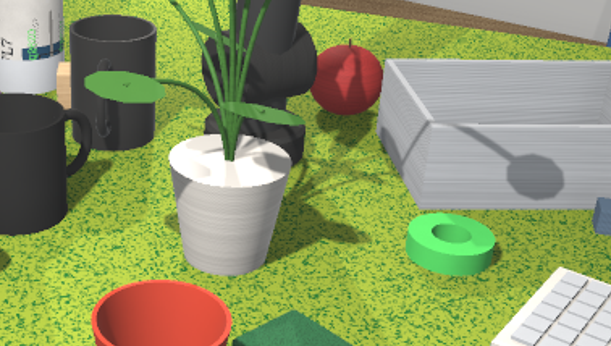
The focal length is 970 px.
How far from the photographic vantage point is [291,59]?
90.2 centimetres

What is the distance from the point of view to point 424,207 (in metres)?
0.889

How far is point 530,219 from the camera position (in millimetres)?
892

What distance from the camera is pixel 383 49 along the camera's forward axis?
1.280m

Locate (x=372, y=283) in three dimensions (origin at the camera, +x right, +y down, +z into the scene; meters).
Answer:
(0.051, 0.086, 0.771)

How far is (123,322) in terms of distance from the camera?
0.592m

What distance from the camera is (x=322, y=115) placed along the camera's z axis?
1.066m

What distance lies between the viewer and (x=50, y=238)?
0.785 metres

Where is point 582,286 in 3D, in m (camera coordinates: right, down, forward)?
(0.207, 0.086, 0.767)

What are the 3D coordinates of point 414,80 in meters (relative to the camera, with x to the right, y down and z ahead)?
(0.109, -0.094, 1.012)

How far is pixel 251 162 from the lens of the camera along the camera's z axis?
750mm

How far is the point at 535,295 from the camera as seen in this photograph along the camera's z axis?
0.752 m
